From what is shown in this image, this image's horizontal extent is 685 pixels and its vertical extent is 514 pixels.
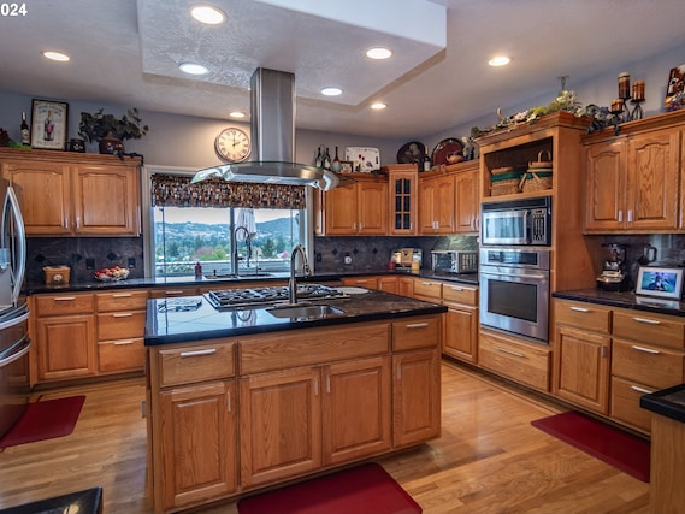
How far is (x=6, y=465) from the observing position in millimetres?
2596

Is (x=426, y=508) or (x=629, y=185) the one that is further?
(x=629, y=185)

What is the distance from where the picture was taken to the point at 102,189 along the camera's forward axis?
4.22 meters

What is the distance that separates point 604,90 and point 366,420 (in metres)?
3.32

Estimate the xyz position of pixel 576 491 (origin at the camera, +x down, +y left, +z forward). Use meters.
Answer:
(1.25, -1.25, 2.18)

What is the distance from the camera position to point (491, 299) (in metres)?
3.86

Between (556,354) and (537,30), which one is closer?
(537,30)

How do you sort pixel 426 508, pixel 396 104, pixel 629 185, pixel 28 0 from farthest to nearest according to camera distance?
1. pixel 396 104
2. pixel 629 185
3. pixel 28 0
4. pixel 426 508

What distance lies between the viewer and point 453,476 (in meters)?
2.35

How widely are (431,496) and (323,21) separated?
2.52m

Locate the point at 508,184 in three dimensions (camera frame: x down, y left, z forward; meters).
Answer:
(-0.66, -1.52, 3.77)

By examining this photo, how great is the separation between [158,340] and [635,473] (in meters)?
2.67

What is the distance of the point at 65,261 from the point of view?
4.39m

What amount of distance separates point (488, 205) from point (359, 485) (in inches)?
107

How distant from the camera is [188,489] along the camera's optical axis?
2003mm

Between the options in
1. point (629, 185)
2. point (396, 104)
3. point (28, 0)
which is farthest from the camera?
point (396, 104)

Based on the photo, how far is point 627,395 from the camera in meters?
2.74

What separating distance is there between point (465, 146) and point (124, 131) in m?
3.63

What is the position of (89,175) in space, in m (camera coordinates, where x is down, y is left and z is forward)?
(-0.80, 2.46, 4.16)

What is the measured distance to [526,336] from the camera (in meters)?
3.51

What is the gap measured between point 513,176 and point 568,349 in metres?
1.58

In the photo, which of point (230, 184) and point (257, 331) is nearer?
point (257, 331)

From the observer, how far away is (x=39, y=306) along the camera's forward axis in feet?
12.4
